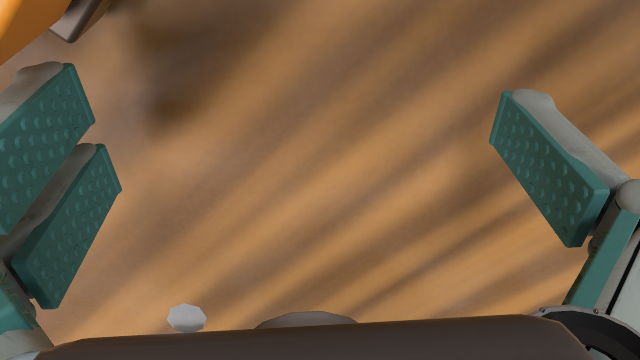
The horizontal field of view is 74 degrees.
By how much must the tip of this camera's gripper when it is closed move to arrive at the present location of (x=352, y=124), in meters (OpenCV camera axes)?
(0.018, -0.004, 0.033)

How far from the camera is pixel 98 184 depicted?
0.126 m

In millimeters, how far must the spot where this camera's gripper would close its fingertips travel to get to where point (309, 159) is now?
43

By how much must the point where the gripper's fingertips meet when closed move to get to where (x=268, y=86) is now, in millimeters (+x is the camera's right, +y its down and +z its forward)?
(-13, -16, 21)

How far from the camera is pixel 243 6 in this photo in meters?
0.136

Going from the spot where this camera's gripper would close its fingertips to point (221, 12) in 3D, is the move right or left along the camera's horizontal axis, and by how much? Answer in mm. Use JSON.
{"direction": "left", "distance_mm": 26}

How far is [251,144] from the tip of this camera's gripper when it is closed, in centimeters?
4.2

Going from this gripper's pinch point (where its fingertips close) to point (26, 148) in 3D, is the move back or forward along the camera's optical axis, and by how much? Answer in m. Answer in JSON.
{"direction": "back", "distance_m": 0.036}

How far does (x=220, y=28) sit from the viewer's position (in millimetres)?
139

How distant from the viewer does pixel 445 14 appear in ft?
0.462

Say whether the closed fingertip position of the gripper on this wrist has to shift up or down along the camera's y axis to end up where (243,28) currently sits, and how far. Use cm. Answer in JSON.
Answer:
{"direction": "up", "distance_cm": 3.2}

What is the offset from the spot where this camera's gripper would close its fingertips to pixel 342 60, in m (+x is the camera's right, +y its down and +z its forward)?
(0.014, -0.024, 0.017)

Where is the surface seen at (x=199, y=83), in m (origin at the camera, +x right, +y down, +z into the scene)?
(-0.042, -0.034, 0.151)

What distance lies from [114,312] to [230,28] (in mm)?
170

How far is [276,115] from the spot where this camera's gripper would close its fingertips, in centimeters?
3.2

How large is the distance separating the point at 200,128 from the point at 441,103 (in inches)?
3.61

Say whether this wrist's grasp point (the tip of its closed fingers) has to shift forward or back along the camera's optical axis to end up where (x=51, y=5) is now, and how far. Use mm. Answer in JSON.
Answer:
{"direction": "back", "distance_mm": 40}

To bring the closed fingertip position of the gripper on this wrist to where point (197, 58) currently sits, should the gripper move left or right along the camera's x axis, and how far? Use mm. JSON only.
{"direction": "left", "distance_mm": 36}

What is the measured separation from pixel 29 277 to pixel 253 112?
0.289 feet

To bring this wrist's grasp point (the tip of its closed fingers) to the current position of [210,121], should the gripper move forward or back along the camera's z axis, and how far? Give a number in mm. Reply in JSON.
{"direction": "forward", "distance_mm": 29}
